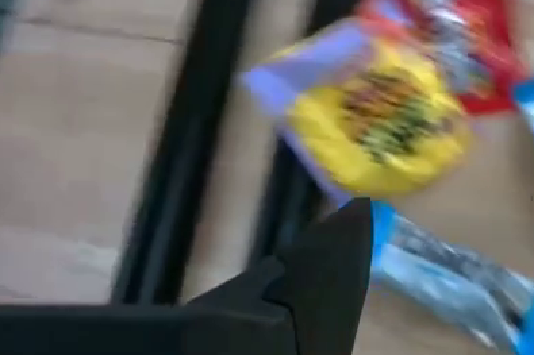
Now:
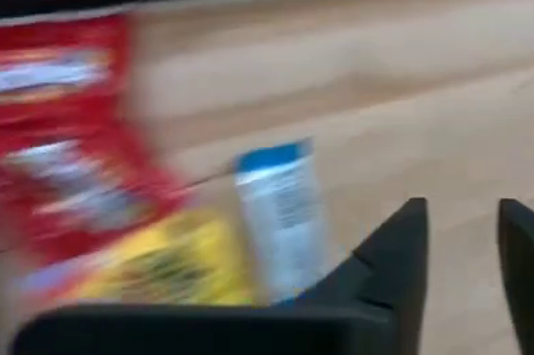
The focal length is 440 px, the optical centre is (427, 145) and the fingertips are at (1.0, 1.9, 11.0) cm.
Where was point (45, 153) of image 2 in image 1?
out of view
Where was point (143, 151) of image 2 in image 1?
[505, 27]
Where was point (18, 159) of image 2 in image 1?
out of view
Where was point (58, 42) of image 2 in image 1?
out of view
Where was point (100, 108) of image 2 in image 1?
out of view
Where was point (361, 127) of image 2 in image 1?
out of view
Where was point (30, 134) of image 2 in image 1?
out of view
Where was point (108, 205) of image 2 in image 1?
[462, 66]
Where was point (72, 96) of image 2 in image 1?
out of view
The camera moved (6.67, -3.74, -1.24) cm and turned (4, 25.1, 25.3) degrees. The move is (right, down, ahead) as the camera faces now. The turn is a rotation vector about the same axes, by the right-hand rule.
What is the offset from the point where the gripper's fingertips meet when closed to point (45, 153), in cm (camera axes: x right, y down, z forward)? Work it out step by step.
Match in image 1: out of view, so can't triangulate
Depth: about 20.3 cm
Right of the camera: about -17.9 cm
Down from the camera: about 0.4 cm
Offset = (right, down, depth) - fingertips = (-17.9, 0.4, 20.3) - (1.0, 1.9, 11.0) = (-18.9, -1.5, 9.3) cm
Between the fingers? no
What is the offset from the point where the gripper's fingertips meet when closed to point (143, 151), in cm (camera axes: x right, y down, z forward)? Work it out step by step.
Match in image 1: (505, 27)
Lens distortion: small
Without the rotation = (505, 27) rotated by (-4, -25.1, -25.3) degrees = (261, 75)
Disparity in x = 261 - 143 = 118 px
Pixels from centre = 261 - 427 = -166 px
Depth = (focal length * move right - pixels from centre * move ahead) / disparity = (440 * 6.67 - (-166) * (-1.24)) / 118 = (2934.8 - 205.84) / 118 = 2728.96 / 118 = 23.1 cm
Right of the camera: about -15.1 cm
Down from the camera: about 0.3 cm
Offset = (right, down, depth) - fingertips = (-15.1, 0.3, 23.1) - (1.0, 1.9, 11.0) = (-16.1, -1.6, 12.1) cm
Between the fingers? no
